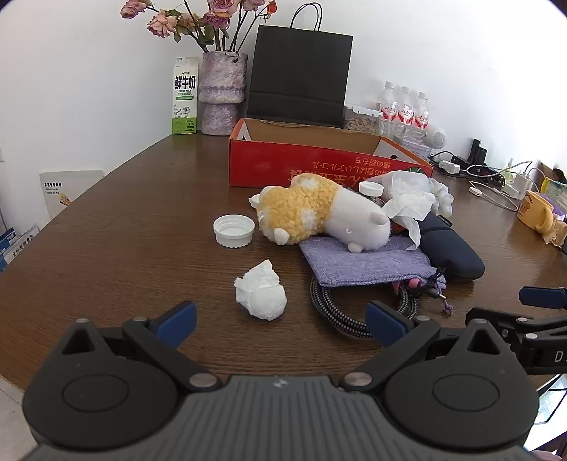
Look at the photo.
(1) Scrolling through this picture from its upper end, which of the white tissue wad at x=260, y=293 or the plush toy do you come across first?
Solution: the plush toy
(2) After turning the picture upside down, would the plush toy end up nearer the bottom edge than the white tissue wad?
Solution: yes
